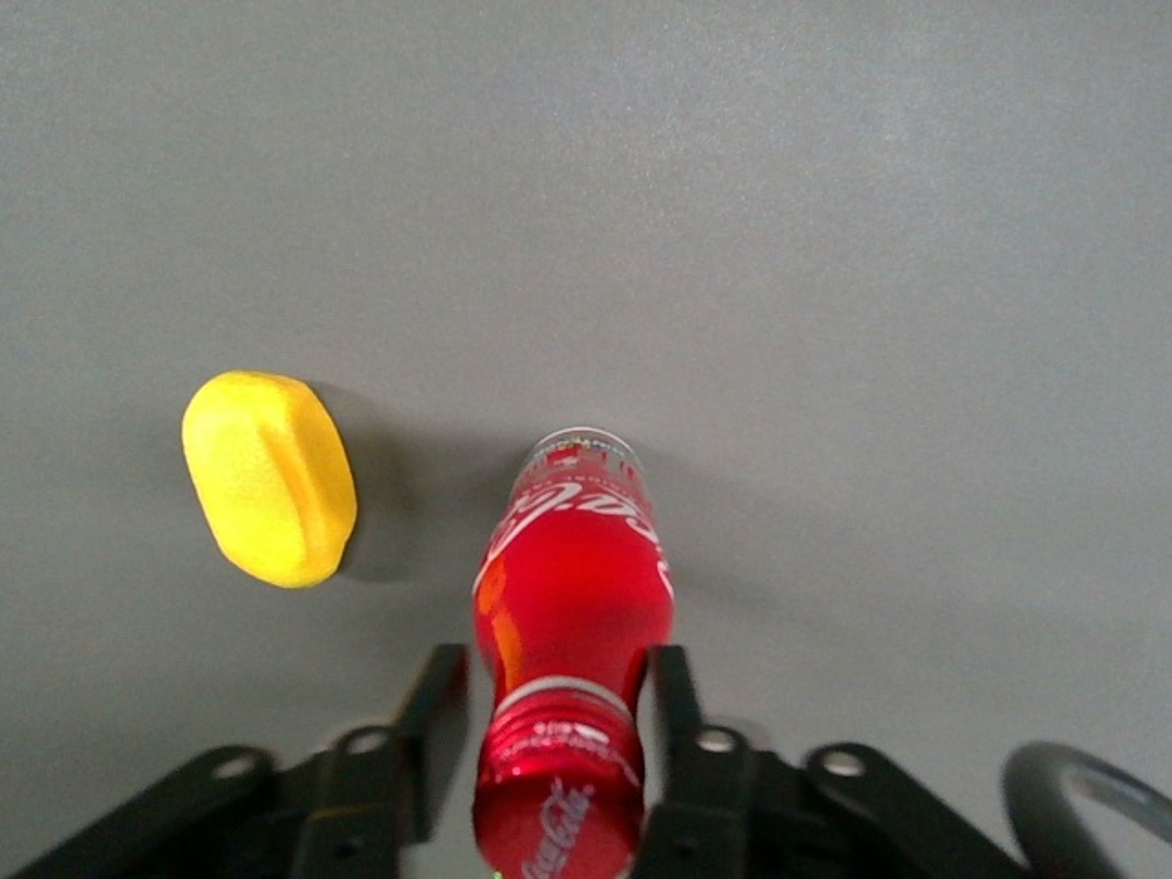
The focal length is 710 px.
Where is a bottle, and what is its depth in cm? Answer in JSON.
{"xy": [572, 594], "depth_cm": 14.5}
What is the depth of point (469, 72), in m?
0.244
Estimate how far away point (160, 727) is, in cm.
29.2
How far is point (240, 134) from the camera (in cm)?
24.6
